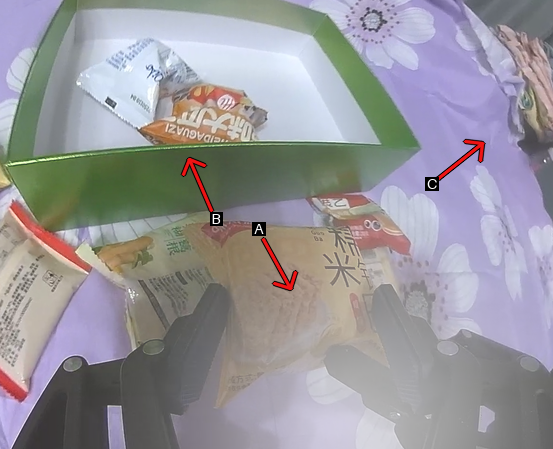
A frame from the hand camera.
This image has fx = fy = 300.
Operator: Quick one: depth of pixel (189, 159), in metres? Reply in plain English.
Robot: Approximately 0.130 meters.
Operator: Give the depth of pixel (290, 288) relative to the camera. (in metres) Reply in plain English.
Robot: I'd say 0.107 meters.
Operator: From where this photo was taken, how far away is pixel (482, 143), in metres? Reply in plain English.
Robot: Around 0.508 meters.
